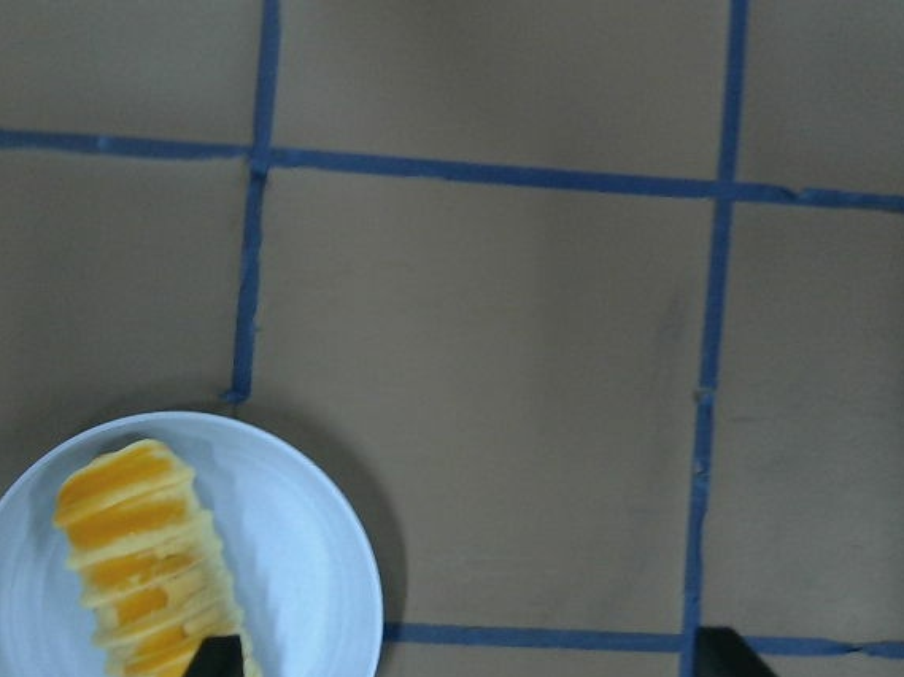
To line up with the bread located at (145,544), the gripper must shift left.
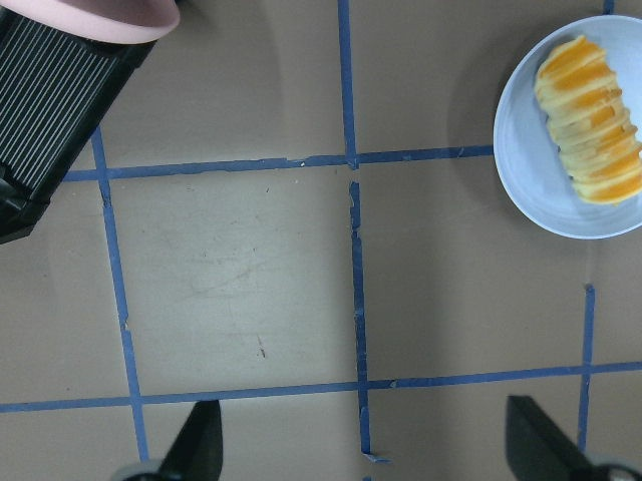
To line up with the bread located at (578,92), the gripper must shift right.
